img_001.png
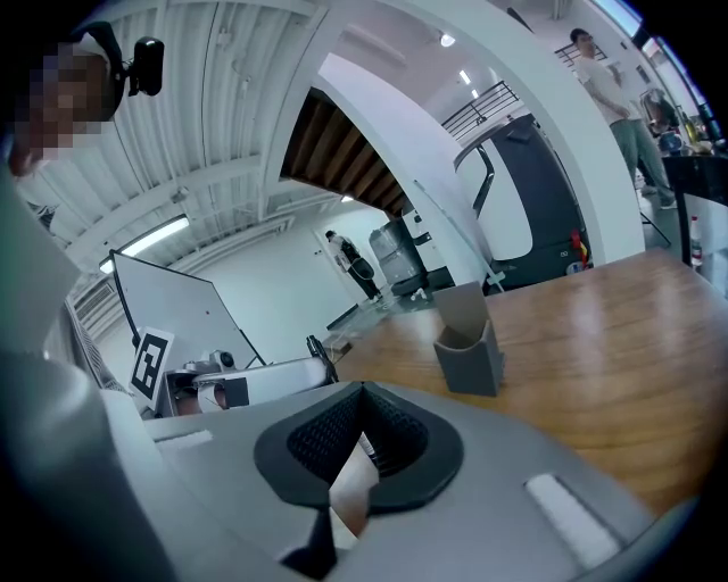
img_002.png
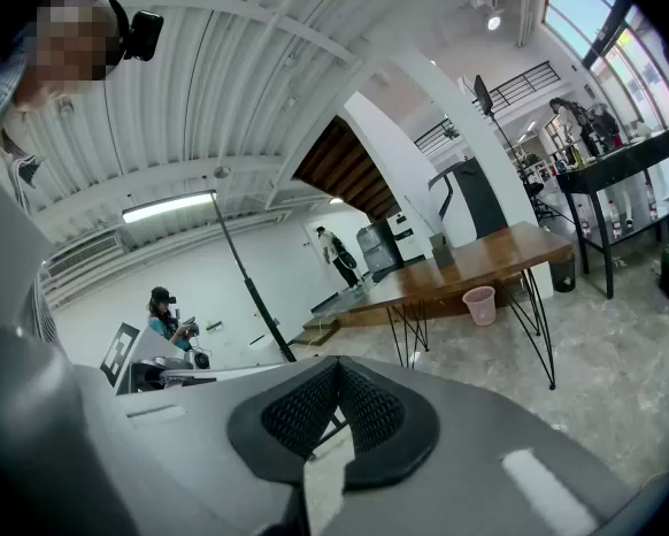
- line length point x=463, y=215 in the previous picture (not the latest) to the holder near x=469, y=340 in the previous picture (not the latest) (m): 1.4
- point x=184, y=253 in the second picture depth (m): 2.7
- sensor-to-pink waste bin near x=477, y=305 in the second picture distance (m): 1.1
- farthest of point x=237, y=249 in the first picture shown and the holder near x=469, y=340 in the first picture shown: point x=237, y=249 in the first picture shown
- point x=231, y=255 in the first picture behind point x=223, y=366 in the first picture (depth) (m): 2.6
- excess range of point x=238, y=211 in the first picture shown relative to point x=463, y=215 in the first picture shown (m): 1.0
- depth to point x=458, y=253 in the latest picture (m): 0.9
